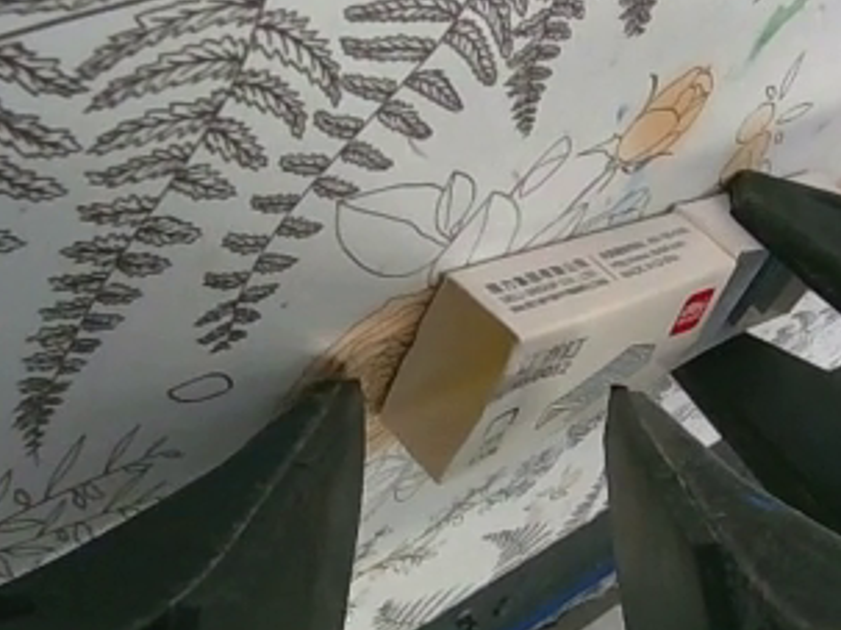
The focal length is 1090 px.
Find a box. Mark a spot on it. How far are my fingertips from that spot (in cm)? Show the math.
Where the fingertips would meet: pixel (481, 408), depth ≈ 14.9 cm
Box: pixel (523, 348), depth ≈ 14.2 cm
Ahead = object depth − fingertip depth = 14.2 − 14.9 = -0.7 cm
Right of the fingertips ≈ 0.5 cm
Down from the fingertips ≈ -0.9 cm
Straight-line distance = √(ahead² + right² + down²) = √((-0.7)² + 0.5² + (-0.9)²) = 1.2 cm
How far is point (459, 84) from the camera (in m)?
0.119
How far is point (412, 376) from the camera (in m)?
0.156
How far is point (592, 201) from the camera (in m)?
0.163
